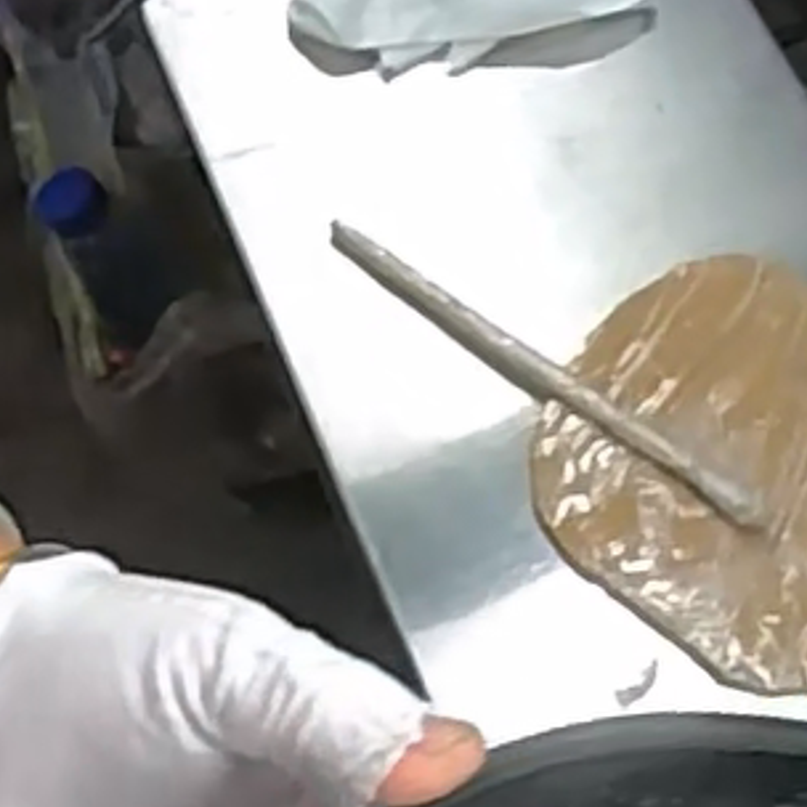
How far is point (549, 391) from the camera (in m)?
0.573
